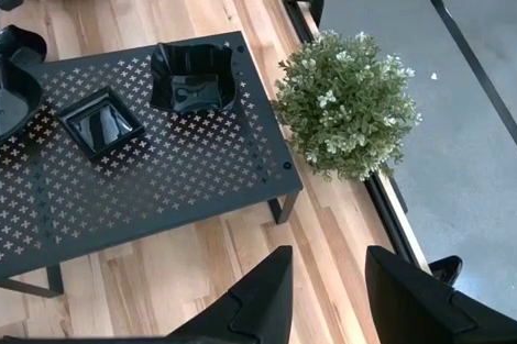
If I'm looking through this camera, how far away is the glossy black wavy-rimmed mini plate at column 191, row 69, in cm? Tell me briefly. Looks like 41cm.
How wide is the glossy black wavy-rimmed mini plate at column 191, row 69 from the gripper's point of view, in cm? Tell me briefly. About 9cm.
open gripper how much for the square mini plate at column 99, row 122, in cm? Tell me briefly. Around 6cm, I'd say.
